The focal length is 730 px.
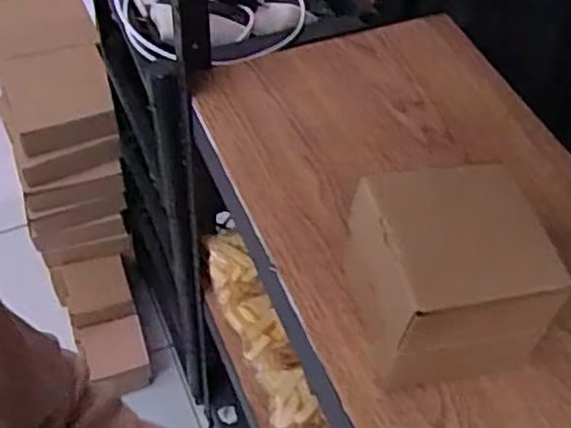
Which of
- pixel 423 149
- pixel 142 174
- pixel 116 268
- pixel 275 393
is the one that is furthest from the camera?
pixel 116 268

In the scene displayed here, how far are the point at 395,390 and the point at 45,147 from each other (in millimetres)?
800

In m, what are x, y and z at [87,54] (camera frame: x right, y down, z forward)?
(-0.311, -0.250, 1.153)

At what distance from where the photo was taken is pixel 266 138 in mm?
660

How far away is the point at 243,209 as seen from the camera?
0.60 metres

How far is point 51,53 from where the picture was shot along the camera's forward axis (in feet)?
3.78

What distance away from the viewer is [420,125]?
67.8 cm

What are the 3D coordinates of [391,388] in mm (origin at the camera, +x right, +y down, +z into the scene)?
(74, 122, 506)

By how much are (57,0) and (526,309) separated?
1029mm

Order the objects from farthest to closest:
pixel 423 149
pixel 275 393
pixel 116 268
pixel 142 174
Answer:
1. pixel 116 268
2. pixel 142 174
3. pixel 275 393
4. pixel 423 149

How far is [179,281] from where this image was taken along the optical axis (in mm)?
1032

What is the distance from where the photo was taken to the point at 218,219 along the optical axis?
36.09 inches

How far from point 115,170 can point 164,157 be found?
36.0 centimetres

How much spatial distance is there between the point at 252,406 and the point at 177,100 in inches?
15.21

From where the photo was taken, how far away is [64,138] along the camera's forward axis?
113.1 centimetres

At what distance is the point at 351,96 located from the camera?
0.70 m

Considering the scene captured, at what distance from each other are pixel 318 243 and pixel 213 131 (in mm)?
154

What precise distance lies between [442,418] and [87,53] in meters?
0.87

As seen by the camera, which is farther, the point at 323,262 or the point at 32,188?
the point at 32,188

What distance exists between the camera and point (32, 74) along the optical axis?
114.7 cm

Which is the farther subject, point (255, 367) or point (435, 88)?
point (255, 367)

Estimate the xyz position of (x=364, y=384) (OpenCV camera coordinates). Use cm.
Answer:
(5.6, 12.0, 50.8)

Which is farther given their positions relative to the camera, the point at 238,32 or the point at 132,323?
the point at 132,323
